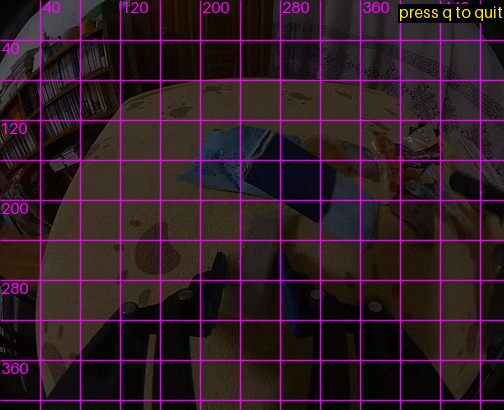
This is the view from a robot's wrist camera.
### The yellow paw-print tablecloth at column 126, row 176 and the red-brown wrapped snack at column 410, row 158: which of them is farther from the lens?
yellow paw-print tablecloth

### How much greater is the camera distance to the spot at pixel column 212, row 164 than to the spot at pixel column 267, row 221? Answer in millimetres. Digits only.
21

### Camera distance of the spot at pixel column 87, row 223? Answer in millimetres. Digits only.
143

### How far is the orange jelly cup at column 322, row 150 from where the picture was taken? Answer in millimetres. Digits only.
164

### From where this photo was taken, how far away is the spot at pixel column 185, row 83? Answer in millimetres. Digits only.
368

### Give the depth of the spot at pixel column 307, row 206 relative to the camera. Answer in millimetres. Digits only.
130

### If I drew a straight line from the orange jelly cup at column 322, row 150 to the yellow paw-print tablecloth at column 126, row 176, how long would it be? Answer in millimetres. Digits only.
205

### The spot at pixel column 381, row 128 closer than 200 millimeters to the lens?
no

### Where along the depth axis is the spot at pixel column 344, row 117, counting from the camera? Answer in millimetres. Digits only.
281

